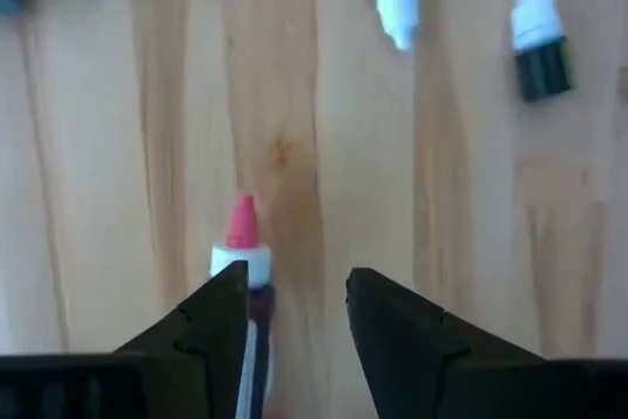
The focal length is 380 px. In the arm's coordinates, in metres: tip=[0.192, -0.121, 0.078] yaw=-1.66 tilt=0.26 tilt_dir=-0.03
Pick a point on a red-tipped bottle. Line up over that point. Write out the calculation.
Red-tipped bottle: at (243, 238)
Spot straight below the gripper: (289, 236)
Error right in the picture ≈ -0.023 m
Error up in the picture ≈ 0.001 m
Picture right, in the arm's axes = (cos(yaw), sin(yaw)) = (cos(-1.66), sin(-1.66)) = (-0.089, -0.996)
Picture up, in the arm's axes = (-sin(yaw), cos(yaw)) = (0.996, -0.089)
Move = error right × picture right + error up × picture up = -0.023 × (-0.089, -0.996) + 0.001 × (0.996, -0.089) = (0.003, 0.023) m
Target = tip + move = (0.192, -0.121) + (0.003, 0.023) = (0.195, -0.098) m
Distance to move = √(0.003² + 0.023²) = 0.023 m
Lined up to begin with (within 0.02 m)? 0.023 ≥ 0.02, so no
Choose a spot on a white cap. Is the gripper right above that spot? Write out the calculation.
White cap: at (543, 27)
Spot straight below the gripper: (289, 236)
Error right in the picture ≈ 0.110 m
Error up in the picture ≈ 0.094 m
Picture right, in the arm's axes = (cos(yaw), sin(yaw)) = (cos(-1.66), sin(-1.66)) = (-0.089, -0.996)
Picture up, in the arm's axes = (-sin(yaw), cos(yaw)) = (0.996, -0.089)
Move = error right × picture right + error up × picture up = 0.110 × (-0.089, -0.996) + 0.094 × (0.996, -0.089) = (0.084, -0.118) m
Target = tip + move = (0.192, -0.121) + (0.084, -0.118) = (0.276, -0.239) m
Distance to move = √(0.084² + (-0.118)²) = 0.145 m
Lined up (within 0.02 m)? 0.145 ≥ 0.02, so no
